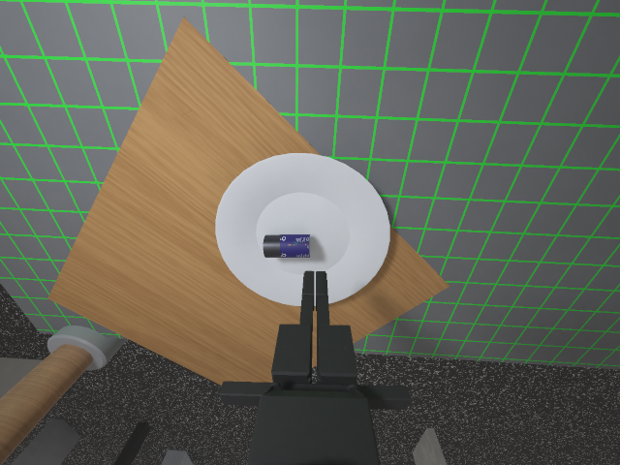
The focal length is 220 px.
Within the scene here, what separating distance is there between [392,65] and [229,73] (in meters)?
0.138

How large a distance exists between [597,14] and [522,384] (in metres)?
2.008

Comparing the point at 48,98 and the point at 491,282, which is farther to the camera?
the point at 491,282

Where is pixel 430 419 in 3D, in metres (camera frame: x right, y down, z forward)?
(0.896, 1.392, 1.651)

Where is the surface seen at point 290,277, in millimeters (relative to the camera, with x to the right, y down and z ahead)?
(-25, 58, 284)

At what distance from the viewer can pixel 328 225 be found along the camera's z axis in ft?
0.820

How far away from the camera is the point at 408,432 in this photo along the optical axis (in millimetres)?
1756

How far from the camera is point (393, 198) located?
0.237 m

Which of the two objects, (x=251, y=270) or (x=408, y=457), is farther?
(x=408, y=457)

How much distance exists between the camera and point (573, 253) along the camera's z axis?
0.258m

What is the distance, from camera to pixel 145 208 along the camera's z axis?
0.255m

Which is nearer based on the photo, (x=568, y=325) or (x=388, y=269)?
(x=388, y=269)

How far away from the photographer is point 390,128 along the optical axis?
0.675 feet

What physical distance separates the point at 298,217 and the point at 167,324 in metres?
0.282

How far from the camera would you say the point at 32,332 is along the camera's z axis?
137.8cm

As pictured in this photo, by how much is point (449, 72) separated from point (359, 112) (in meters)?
0.077

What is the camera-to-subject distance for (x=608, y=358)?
33.9 cm

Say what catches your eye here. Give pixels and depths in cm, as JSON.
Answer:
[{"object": "battery", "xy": [287, 246], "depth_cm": 23.7}, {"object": "plate", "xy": [302, 209], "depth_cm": 24.3}]
